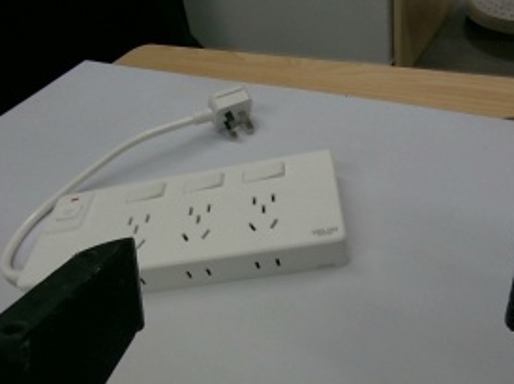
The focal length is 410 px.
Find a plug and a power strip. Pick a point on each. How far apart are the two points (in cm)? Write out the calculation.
Plug: pixel (229, 102), depth ≈ 34.9 cm
Power strip: pixel (237, 221), depth ≈ 25.9 cm
Offset in the image plane ≈ 10.5 cm
Depth offset = 34.9 − 25.9 = 9.0 cm
Total distance = √(offset in the image plane² + depth offset²) = √(10.5² + 9.0²) = 13.8 cm
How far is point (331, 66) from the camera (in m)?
0.464
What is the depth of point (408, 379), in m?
0.197
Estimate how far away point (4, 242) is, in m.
0.331
